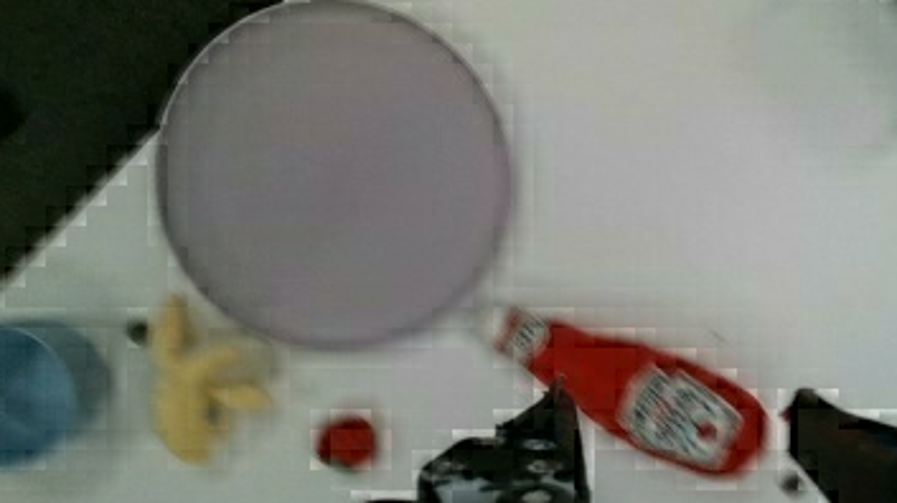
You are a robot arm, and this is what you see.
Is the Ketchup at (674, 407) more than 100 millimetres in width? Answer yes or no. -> no
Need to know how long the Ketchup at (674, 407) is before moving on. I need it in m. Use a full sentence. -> Taking its longest dimension, the Ketchup at (674, 407) measures about 0.203 metres.
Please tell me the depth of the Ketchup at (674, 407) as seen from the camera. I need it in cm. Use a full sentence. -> In camera coordinates, the Ketchup at (674, 407) has a depth of 54.7 centimetres.
